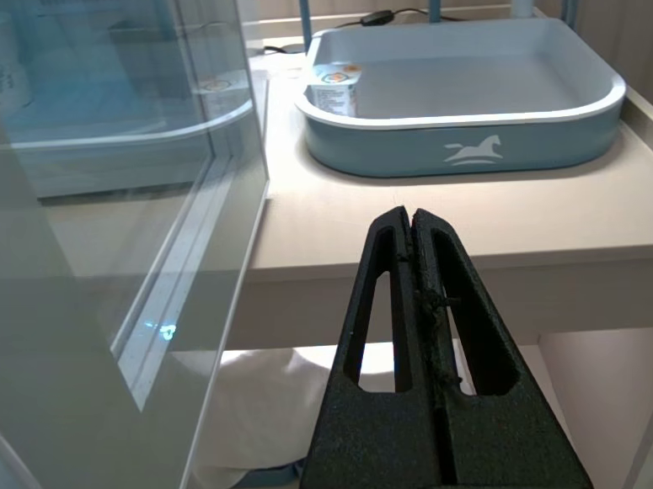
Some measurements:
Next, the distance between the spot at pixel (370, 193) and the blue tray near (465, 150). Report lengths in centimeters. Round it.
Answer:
10 centimeters
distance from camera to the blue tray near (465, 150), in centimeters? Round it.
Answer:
51 centimeters
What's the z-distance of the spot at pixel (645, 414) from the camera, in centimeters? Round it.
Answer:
58 centimeters
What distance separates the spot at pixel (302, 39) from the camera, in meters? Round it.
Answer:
0.92 meters
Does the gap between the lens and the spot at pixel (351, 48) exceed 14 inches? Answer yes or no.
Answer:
yes
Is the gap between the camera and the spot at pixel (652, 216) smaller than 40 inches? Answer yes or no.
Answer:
yes
